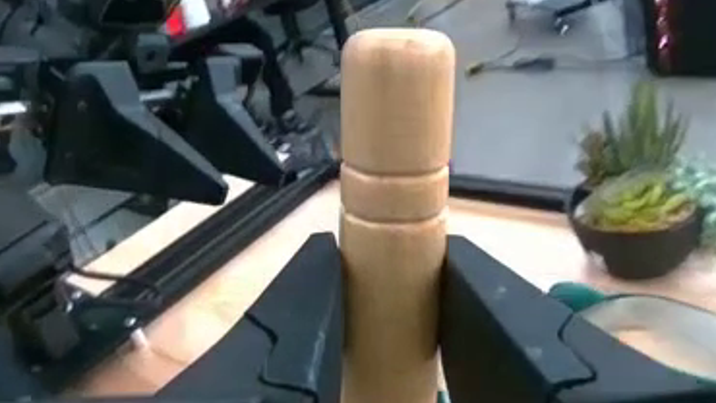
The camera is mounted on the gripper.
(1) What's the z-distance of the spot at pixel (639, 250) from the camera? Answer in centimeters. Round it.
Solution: Maybe 48 cm.
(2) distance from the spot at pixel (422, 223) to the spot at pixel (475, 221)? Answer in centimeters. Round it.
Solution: 55 cm
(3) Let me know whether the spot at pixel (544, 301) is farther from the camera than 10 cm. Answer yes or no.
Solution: No.
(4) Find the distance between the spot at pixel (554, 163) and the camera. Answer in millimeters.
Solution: Its depth is about 2433 mm.
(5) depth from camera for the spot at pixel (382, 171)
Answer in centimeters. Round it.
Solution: The spot at pixel (382, 171) sits about 9 cm away.
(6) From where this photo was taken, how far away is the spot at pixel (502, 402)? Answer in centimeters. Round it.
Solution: It's about 7 cm away.
